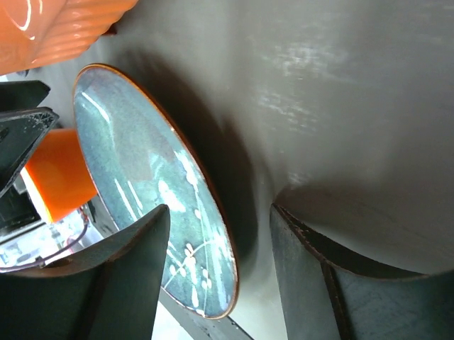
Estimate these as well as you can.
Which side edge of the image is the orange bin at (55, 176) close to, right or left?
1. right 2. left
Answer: 2
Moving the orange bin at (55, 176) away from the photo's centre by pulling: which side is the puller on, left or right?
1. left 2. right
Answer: 1
